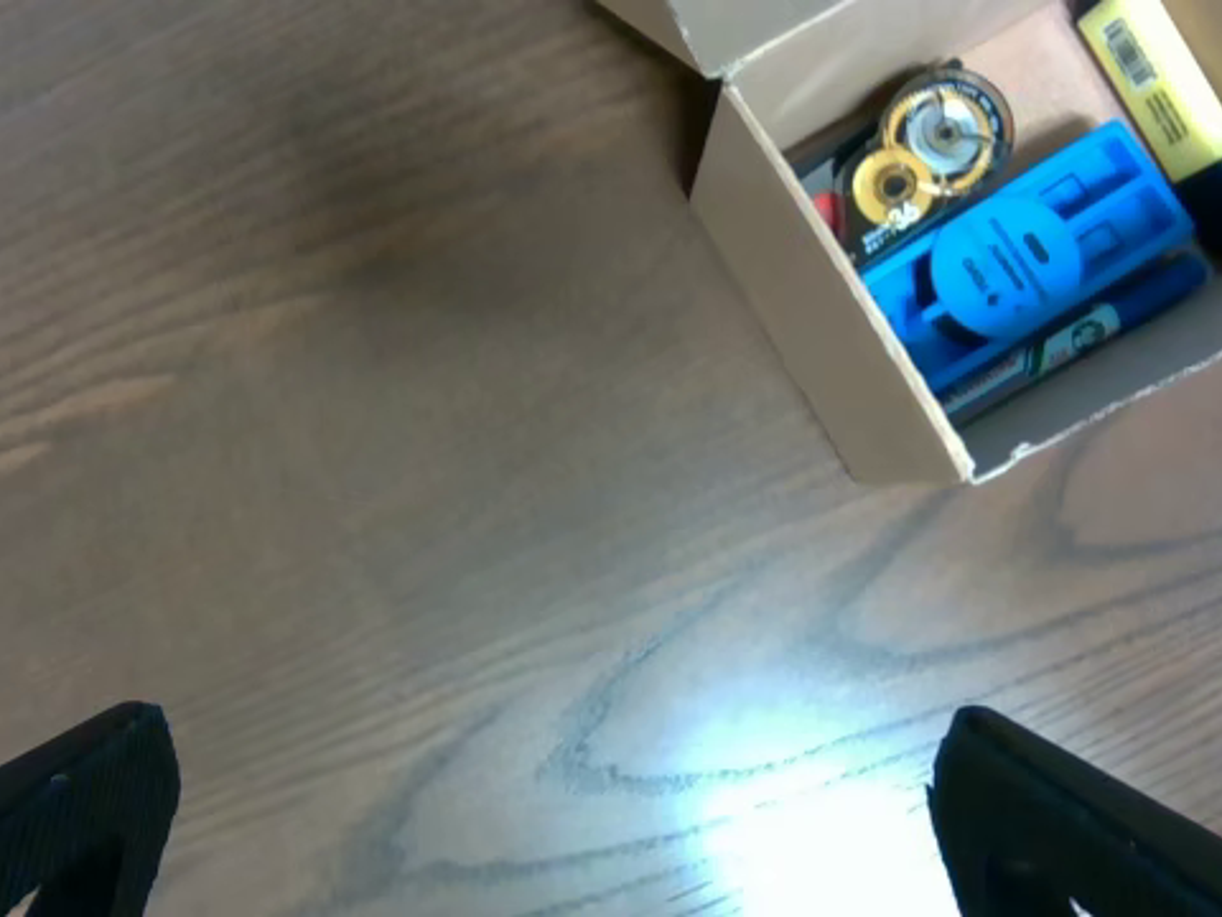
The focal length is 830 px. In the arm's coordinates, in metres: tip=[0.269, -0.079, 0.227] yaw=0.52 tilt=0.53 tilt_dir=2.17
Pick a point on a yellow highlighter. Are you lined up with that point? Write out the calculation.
Yellow highlighter: at (1141, 52)
Going straight down, the gripper lands at: (572, 589)
Offset right in the picture ~ 0.214 m
Offset up in the picture ~ 0.204 m
Picture right, in the arm's axes = (cos(yaw), sin(yaw)) = (cos(0.52), sin(0.52)) = (0.868, 0.497)
Picture up, in the arm's axes = (-sin(yaw), cos(yaw)) = (-0.497, 0.868)
Move = offset right * picture right + offset up * picture up = 0.214 * (0.868, 0.497) + 0.204 * (-0.497, 0.868) = (0.084, 0.283) m
New position = tip + move = (0.269, -0.079) + (0.084, 0.283) = (0.353, 0.204) m
Length of the move = sqrt(0.084**2 + 0.283**2) = 0.295 m
Lined up (within 0.02 m)? 0.295 >= 0.02, so no
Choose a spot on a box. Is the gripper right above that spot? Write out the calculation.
Box: at (803, 54)
Going straight down, the gripper lands at: (572, 589)
Offset right in the picture ~ 0.071 m
Offset up in the picture ~ 0.168 m
Picture right, in the arm's axes = (cos(yaw), sin(yaw)) = (cos(0.52), sin(0.52)) = (0.868, 0.497)
Picture up, in the arm's axes = (-sin(yaw), cos(yaw)) = (-0.497, 0.868)
Move = offset right * picture right + offset up * picture up = 0.071 * (0.868, 0.497) + 0.168 * (-0.497, 0.868) = (-0.022, 0.181) m
New position = tip + move = (0.269, -0.079) + (-0.022, 0.181) = (0.247, 0.102) m
Length of the move = sqrt((-0.022)**2 + 0.181**2) = 0.182 m
Lined up (within 0.02 m)? 0.182 >= 0.02, so no
